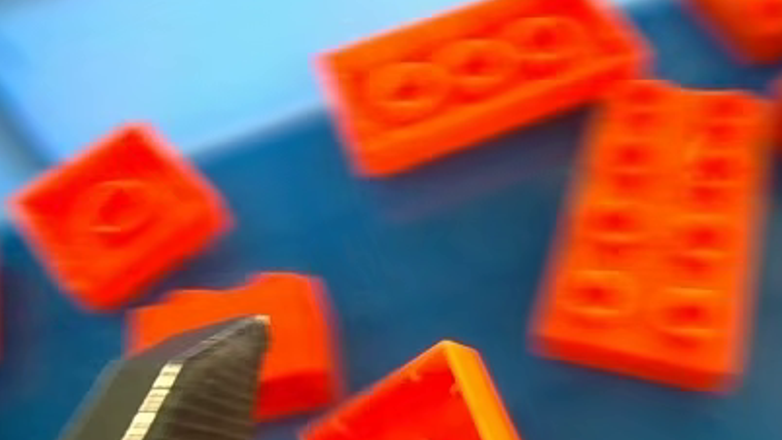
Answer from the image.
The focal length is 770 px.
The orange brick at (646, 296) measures 37 millimeters across.
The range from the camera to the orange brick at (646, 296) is 138 millimeters.
